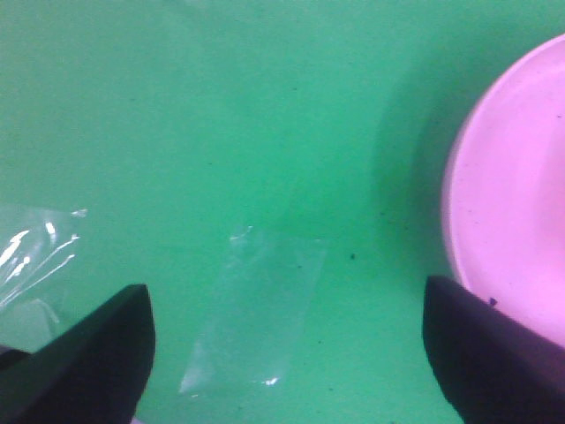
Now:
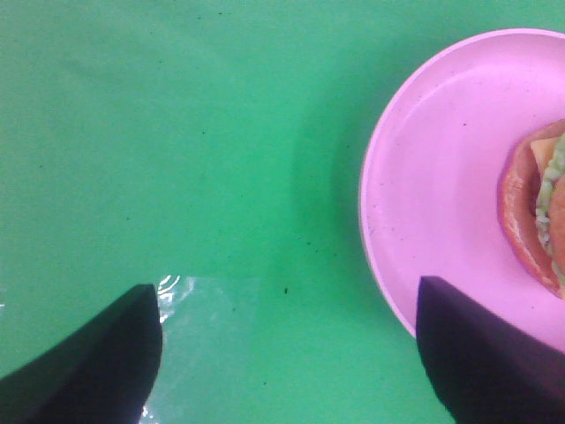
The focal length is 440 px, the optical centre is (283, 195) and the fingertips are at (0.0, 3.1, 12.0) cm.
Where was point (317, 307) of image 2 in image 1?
[381, 278]
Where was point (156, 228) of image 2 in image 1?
[236, 176]
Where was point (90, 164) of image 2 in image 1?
[182, 106]
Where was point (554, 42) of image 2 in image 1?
out of view
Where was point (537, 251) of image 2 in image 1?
out of view
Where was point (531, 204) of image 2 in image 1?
out of view
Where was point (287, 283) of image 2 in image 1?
[354, 249]
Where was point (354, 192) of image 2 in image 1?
[435, 170]
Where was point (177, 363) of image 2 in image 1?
[237, 310]
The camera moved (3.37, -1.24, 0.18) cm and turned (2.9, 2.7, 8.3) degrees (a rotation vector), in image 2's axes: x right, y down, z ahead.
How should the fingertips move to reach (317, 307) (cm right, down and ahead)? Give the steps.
In image 1: (381, 278)
Lens distortion: small
With the camera's turn undone = (381, 278) rotated by (-2.9, -2.7, -8.3) degrees = (373, 287)
Parallax in x = 373 - 317 = 56 px
Pixels from centre = 373 - 283 = 90 px
Depth = (focal length * move right - pixels from centre * move ahead) / parallax = (440 * 3.37 - 90 * 0.18) / 56 = (1482.8 - 16.2) / 56 = 1466.6 / 56 = 26.2 cm
Right of the camera = (x - centre x) * depth / focal length = (317 - 283) * 26.2 / 440 = 2.0 cm
Down from the camera = (y - centre y) * depth / focal length = (307 - 195) * 26.2 / 440 = 6.7 cm
Offset = (right, down, depth) - fingertips = (2.0, 6.7, 26.2) - (0.0, 3.1, 12.0) = (2.0, 3.6, 14.2) cm
Between the fingers? no
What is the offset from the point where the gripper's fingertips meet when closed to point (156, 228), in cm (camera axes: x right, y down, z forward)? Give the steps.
In image 1: (236, 176)
Lens distortion: small
With the camera's turn undone = (236, 176) rotated by (-2.9, -2.7, -8.3) degrees = (214, 207)
Parallax in x = 214 - 156 = 58 px
Pixels from centre = 214 - 283 = -69 px
Depth = (focal length * move right - pixels from centre * move ahead) / parallax = (440 * 3.37 - (-69) * 0.18) / 58 = (1482.8 - (-12.42)) / 58 = 1495.22 / 58 = 25.8 cm
Right of the camera = (x - centre x) * depth / focal length = (156 - 283) * 25.8 / 440 = -7.4 cm
Down from the camera = (y - centre y) * depth / focal length = (228 - 195) * 25.8 / 440 = 1.9 cm
Offset = (right, down, depth) - fingertips = (-7.4, 1.9, 25.8) - (0.0, 3.1, 12.0) = (-7.4, -1.2, 13.8) cm
Between the fingers? no
